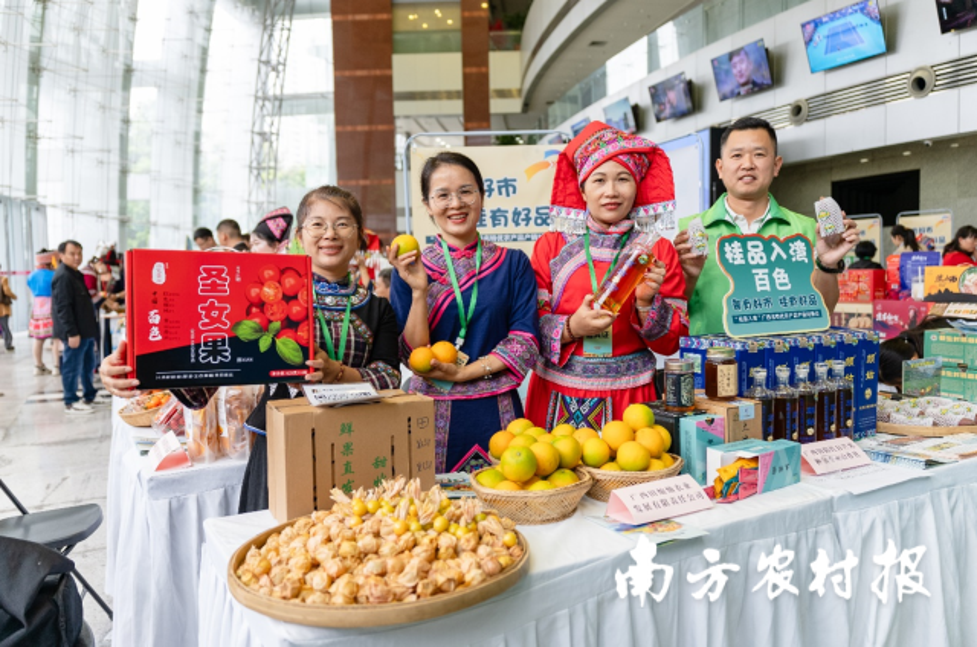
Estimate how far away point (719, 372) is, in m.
1.651
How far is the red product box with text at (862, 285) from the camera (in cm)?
574.2
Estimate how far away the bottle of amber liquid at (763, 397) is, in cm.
170.2
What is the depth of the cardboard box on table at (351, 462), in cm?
140.8
